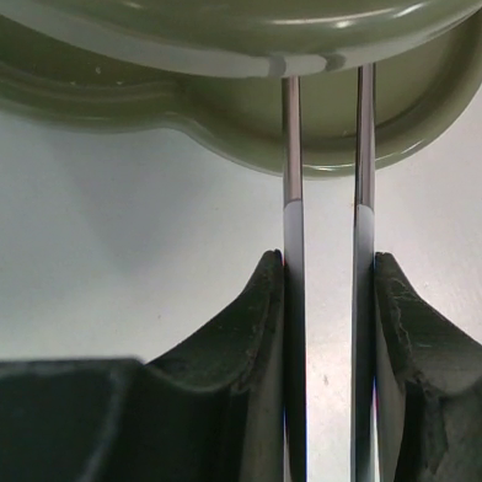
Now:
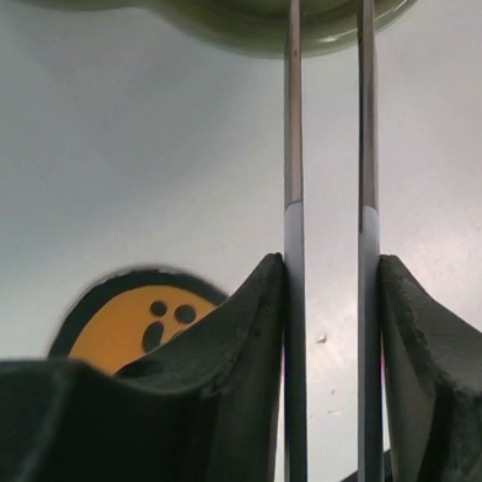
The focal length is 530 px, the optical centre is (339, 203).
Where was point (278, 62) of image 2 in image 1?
[279, 176]
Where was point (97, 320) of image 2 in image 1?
hidden
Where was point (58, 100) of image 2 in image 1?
[23, 192]
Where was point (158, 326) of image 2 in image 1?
hidden
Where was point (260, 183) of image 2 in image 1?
hidden
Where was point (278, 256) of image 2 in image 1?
on the gripper
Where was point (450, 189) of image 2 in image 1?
hidden
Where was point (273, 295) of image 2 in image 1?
on the gripper
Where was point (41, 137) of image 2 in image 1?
out of view
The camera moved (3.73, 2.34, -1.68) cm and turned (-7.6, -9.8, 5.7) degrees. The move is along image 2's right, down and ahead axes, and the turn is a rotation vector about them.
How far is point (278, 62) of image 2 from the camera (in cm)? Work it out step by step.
In image 1: (279, 176)
Lens distortion: small
With the camera's turn undone = (279, 176) rotated by (7.6, 9.8, -5.7) degrees = (364, 107)
Disparity in x = 364 - 278 = 86 px
Pixels from centre = 364 - 339 = 25 px
Depth = (focal length · move right - pixels from centre · move ahead) / disparity = (530 · 3.73 - 25 · (-1.68)) / 86 = (1976.9 - (-42)) / 86 = 2018.9 / 86 = 23.5 cm
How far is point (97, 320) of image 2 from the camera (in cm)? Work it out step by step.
In image 1: hidden, so can't triangulate
Depth by eye ≈ 23.9 cm
